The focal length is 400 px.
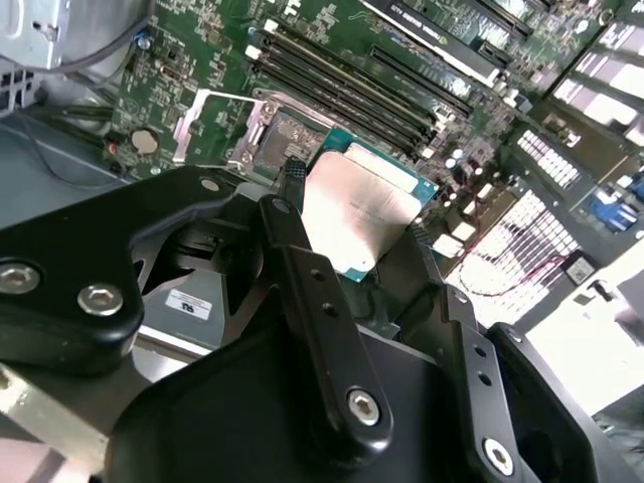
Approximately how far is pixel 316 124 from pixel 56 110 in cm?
21.3

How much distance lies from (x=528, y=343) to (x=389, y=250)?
5.9cm

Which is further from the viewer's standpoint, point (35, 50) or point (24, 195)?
point (24, 195)

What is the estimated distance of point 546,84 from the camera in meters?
0.29

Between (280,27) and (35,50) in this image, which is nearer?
(35,50)

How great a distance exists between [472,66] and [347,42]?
0.10 meters

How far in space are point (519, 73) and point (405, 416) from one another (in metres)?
0.30

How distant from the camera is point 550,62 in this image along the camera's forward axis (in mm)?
286

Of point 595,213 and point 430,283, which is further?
point 595,213

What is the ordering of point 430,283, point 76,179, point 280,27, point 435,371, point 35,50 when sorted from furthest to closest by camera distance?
point 76,179 > point 280,27 > point 35,50 > point 430,283 > point 435,371

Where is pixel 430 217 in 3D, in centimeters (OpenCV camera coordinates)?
(10.0, -2.0, 36.2)

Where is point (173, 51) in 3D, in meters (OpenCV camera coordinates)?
(-0.107, -0.137, 0.289)

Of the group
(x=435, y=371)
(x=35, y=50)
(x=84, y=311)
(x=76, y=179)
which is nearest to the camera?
(x=84, y=311)

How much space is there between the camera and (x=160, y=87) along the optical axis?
0.998 feet

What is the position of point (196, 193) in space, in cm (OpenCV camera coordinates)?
(-3.1, -1.1, 9.9)

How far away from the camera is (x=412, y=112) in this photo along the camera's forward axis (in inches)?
12.06

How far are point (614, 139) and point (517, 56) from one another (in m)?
0.10

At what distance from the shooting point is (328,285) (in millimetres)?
85

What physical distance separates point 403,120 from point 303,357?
27.4cm

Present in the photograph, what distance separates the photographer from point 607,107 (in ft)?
1.00

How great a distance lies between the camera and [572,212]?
0.23 metres

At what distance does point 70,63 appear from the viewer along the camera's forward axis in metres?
0.23

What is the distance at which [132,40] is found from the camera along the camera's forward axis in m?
0.29
